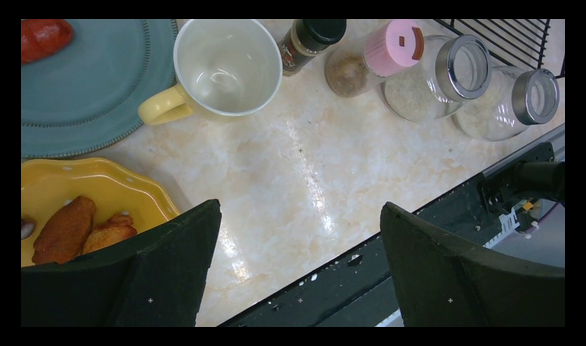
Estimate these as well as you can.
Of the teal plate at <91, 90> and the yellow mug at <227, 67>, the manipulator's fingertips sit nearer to the yellow mug.
